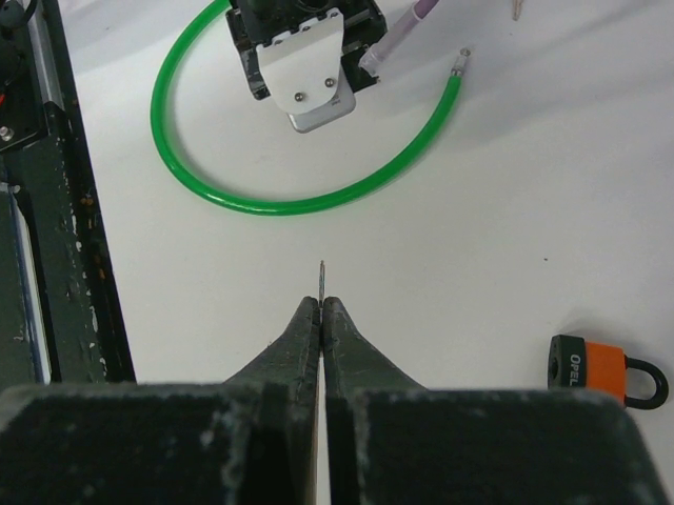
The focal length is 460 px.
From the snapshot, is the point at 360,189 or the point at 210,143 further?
the point at 210,143

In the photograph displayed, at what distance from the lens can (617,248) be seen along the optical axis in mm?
341

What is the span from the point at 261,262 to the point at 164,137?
0.528 feet

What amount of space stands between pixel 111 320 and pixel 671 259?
445 millimetres

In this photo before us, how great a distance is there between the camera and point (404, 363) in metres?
0.337

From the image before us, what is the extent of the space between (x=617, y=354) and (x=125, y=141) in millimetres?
451

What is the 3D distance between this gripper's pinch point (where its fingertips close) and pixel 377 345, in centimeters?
20.5

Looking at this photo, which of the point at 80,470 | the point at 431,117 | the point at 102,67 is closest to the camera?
the point at 80,470

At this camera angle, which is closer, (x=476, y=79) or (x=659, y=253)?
(x=659, y=253)

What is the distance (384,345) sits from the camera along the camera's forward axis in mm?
344

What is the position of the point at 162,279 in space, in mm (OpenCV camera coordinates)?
(-151, 23, 386)

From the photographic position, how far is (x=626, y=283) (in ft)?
1.092

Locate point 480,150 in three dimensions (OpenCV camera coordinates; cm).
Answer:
(11.9, -8.4, 38.0)

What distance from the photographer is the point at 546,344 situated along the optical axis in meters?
0.328

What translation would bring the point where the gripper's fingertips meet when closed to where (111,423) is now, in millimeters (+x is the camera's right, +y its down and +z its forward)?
(-11, -5, -116)

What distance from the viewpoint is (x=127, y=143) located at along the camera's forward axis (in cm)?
43.5

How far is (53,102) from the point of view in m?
0.461

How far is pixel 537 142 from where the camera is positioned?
1.229 feet

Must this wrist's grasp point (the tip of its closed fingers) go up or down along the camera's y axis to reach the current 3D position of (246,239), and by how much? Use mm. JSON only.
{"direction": "up", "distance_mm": 29}

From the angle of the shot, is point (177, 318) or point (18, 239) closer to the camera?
point (177, 318)

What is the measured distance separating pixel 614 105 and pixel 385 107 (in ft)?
0.610

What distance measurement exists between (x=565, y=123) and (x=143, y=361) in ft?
1.306

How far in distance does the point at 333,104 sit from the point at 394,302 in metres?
0.157

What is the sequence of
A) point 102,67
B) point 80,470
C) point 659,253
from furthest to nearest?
point 102,67 → point 659,253 → point 80,470

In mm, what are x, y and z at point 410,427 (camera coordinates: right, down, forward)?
(5, 13, 33)

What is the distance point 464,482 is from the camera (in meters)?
0.031

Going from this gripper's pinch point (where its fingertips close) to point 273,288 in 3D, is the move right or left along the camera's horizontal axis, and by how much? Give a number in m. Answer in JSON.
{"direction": "left", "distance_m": 0.047}
